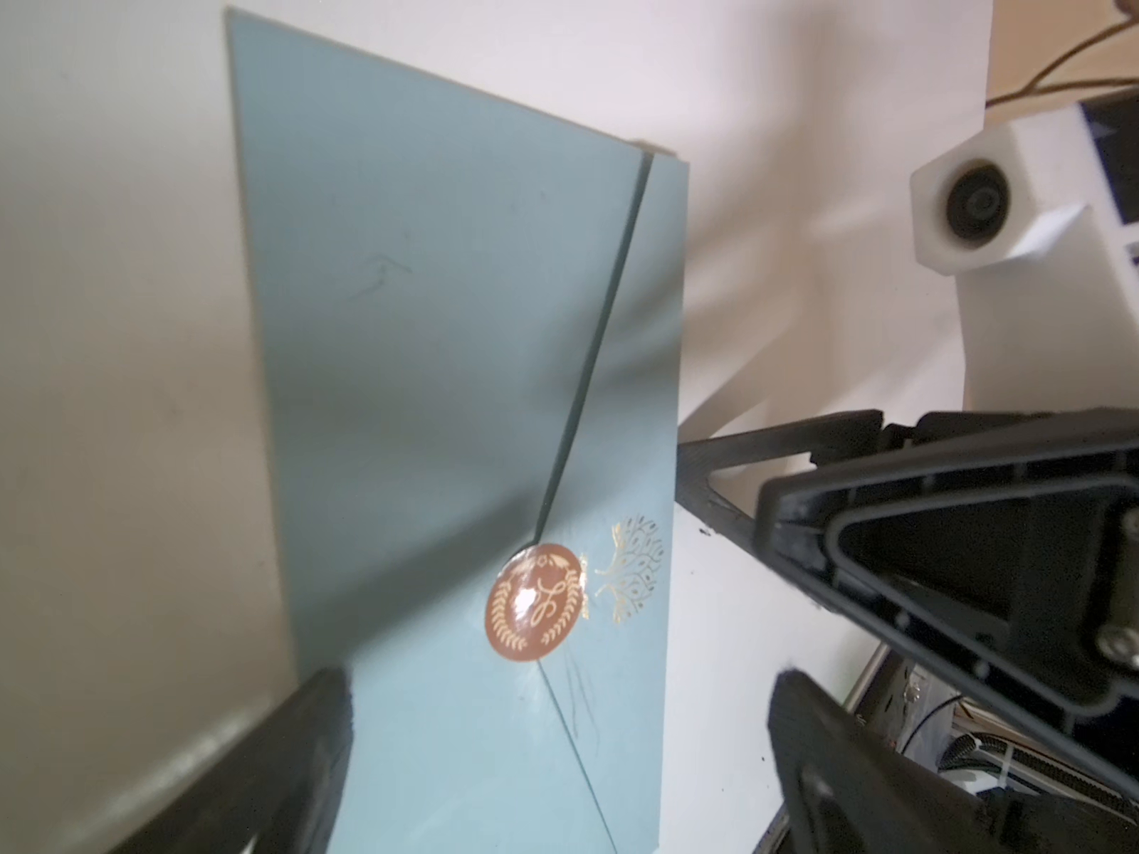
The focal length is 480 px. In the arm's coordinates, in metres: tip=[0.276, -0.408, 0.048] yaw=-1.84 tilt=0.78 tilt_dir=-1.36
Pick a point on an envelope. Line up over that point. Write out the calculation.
Envelope: pixel (465, 235)
Where the gripper would land: (479, 630)
Offset right in the picture ≈ -0.003 m
Offset up in the picture ≈ 0.086 m
Picture right, in the arm's axes = (cos(yaw), sin(yaw)) = (cos(-1.84), sin(-1.84)) = (-0.266, -0.964)
Picture up, in the arm's axes = (-sin(yaw), cos(yaw)) = (0.964, -0.266)
Move = offset right · picture right + offset up · picture up = -0.003 · (-0.266, -0.964) + 0.086 · (0.964, -0.266) = (0.084, -0.020) m
New position = tip + move = (0.276, -0.408) + (0.084, -0.020) = (0.360, -0.428) m
Length of the move = √(0.084² + (-0.020)²) = 0.086 m
Lined up already (within 0.02 m)? 0.086 ≥ 0.02, so no
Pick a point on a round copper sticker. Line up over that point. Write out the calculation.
Round copper sticker: pixel (537, 591)
Where the gripper would land: (479, 630)
Offset right in the picture ≈ 0.018 m
Offset up in the picture ≈ 0.004 m
Picture right, in the arm's axes = (cos(yaw), sin(yaw)) = (cos(-1.84), sin(-1.84)) = (-0.266, -0.964)
Picture up, in the arm's axes = (-sin(yaw), cos(yaw)) = (0.964, -0.266)
Move = offset right · picture right + offset up · picture up = 0.018 · (-0.266, -0.964) + 0.004 · (0.964, -0.266) = (-0.001, -0.018) m
New position = tip + move = (0.276, -0.408) + (-0.001, -0.018) = (0.275, -0.426) m
Length of the move = √((-0.001)² + (-0.018)²) = 0.018 m
Lined up already (within 0.02 m)? 0.018 < 0.02, so yes
